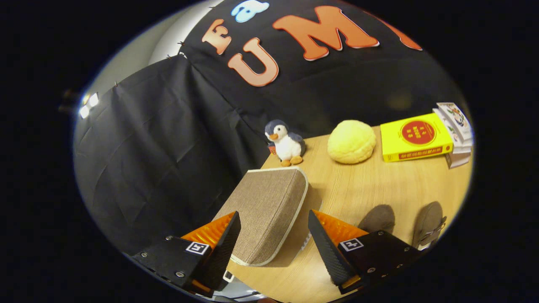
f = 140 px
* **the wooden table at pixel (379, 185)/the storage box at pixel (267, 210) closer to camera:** The storage box
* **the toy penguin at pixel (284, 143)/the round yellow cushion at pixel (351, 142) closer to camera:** The round yellow cushion
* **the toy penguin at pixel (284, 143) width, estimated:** 12.1 centimeters
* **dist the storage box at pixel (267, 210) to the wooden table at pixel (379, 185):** 30.8 centimeters
